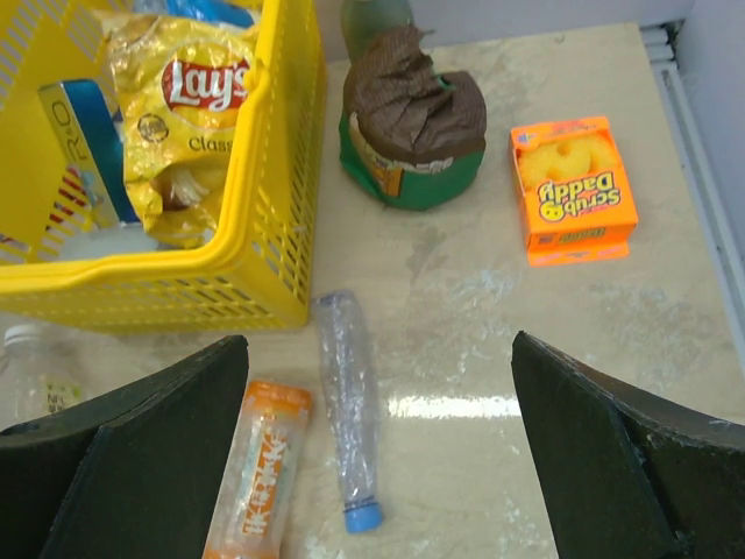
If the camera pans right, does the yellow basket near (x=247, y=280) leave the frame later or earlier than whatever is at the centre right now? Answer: earlier
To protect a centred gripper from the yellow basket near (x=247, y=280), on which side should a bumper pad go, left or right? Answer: left
